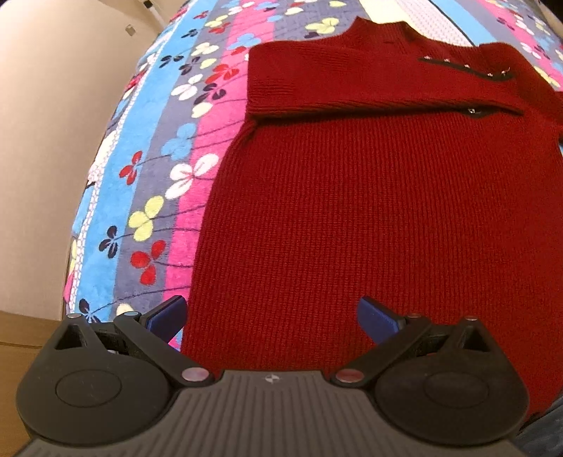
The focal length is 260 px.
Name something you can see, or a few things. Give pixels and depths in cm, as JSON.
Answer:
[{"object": "red sweater", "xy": [369, 211], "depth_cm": 24.6}, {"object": "flowered blanket", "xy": [148, 183], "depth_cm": 36.0}]

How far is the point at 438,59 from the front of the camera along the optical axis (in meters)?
0.271

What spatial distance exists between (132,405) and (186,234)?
279mm

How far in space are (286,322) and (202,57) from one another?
1.791 feet

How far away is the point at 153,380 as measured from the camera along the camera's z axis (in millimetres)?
54

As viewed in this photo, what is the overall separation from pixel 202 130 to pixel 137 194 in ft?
0.459

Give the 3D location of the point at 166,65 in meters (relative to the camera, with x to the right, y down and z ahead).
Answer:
(-0.252, -0.399, 0.485)

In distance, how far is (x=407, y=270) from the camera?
21.9 cm

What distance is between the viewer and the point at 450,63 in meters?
0.262

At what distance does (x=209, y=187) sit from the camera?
323 mm

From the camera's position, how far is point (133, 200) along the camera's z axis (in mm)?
358

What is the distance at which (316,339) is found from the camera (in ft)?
0.731

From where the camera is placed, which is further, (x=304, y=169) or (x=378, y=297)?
(x=304, y=169)

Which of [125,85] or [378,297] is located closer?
[378,297]

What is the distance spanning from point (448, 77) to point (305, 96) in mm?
214

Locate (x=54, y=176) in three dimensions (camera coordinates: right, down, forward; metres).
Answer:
(-1.060, -0.282, 0.911)

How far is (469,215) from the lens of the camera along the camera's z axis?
0.214m

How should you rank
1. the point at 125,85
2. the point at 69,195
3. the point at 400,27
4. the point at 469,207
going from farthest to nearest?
the point at 125,85
the point at 69,195
the point at 400,27
the point at 469,207
